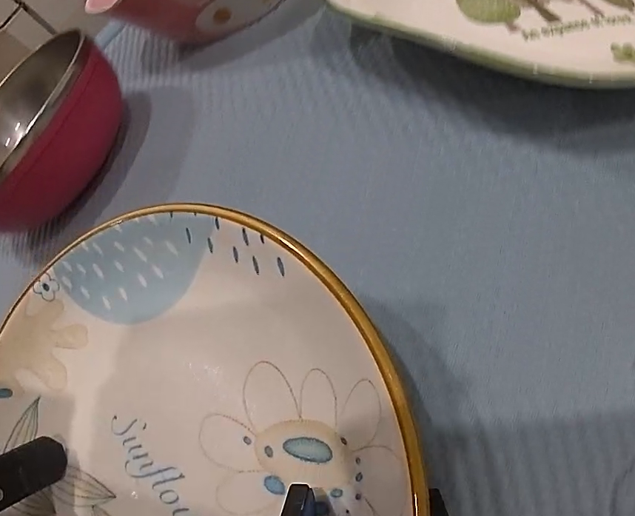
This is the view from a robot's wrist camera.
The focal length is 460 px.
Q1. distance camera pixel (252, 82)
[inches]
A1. 9.2

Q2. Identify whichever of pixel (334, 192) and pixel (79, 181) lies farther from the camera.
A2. pixel (79, 181)

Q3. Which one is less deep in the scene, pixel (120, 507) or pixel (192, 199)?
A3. pixel (120, 507)

